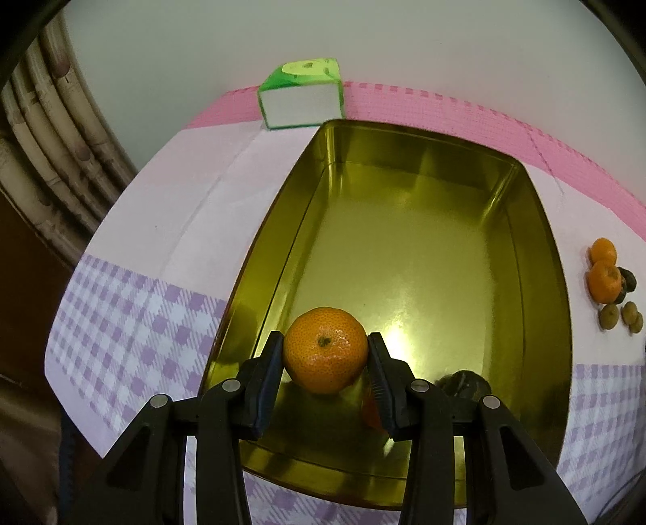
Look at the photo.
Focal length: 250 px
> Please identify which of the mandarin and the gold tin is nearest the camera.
The mandarin
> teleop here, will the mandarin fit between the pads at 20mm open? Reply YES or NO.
NO
